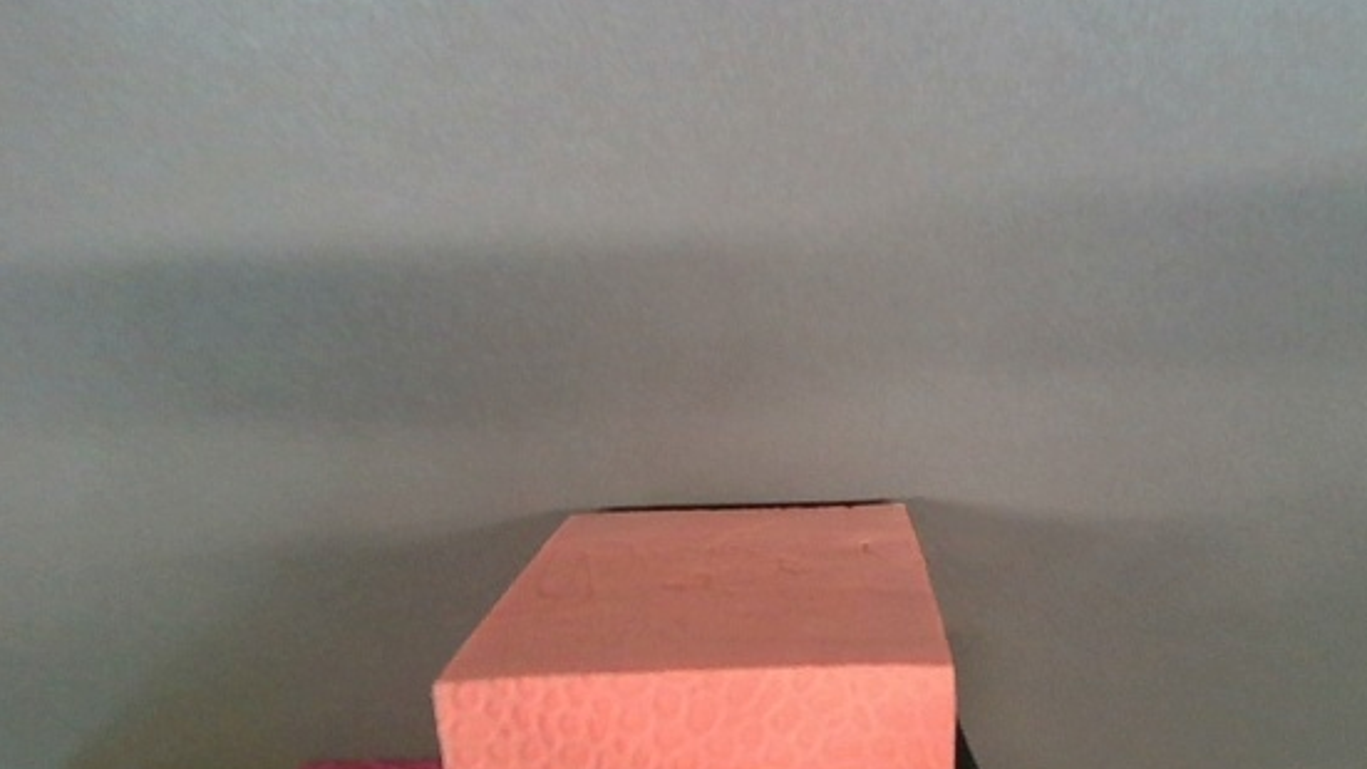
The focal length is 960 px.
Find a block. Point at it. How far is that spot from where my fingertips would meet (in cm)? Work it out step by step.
Where the fingertips would meet: at (731, 715), depth: about 16.4 cm
Block: at (698, 715), depth: about 10.5 cm
Forward = object depth - fingertip depth = 10.5 - 16.4 = -5.9 cm
Right of the fingertips: about 0.0 cm
Down from the fingertips: about -2.1 cm
Total distance = sqrt(forward^2 + right^2 + down^2) = sqrt((-5.9)^2 + 0.0^2 + (-2.1)^2) = 6.3 cm
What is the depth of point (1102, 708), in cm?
18.4
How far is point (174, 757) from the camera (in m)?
0.191
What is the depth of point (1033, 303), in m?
0.163
